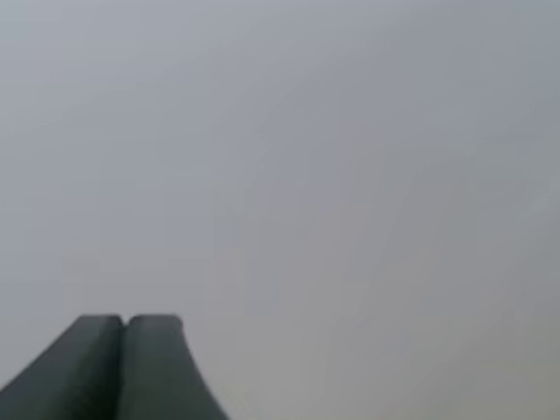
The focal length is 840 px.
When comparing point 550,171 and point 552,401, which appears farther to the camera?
point 552,401

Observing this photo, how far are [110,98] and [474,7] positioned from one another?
0.179m

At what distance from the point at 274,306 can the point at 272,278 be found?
0.017 metres

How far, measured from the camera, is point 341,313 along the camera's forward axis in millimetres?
463

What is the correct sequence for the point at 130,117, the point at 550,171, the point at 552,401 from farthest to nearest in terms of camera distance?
the point at 552,401, the point at 550,171, the point at 130,117

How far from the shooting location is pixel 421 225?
0.453 meters

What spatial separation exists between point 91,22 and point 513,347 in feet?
1.034

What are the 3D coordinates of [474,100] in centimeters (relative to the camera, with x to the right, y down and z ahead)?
(9.8, -5.6, 42.9)

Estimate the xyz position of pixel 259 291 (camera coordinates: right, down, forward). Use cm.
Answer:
(-1.1, 4.2, 44.1)

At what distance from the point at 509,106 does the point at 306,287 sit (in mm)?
140

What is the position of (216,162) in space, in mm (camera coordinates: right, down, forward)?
(-31, -23, 400)

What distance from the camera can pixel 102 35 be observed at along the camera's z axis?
0.354 metres

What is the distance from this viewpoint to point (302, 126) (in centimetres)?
40.5

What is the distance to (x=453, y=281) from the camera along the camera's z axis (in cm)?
47.6

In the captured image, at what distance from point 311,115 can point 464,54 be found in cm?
8.2

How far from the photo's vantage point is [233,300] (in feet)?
1.439

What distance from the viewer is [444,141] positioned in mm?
434

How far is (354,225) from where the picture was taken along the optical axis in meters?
0.440

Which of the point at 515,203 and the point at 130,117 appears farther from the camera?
the point at 515,203

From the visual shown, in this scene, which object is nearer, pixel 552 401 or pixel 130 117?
pixel 130 117

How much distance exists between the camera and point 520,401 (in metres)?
0.533

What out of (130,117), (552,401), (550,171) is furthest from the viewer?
(552,401)

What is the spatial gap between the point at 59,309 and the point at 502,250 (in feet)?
0.794
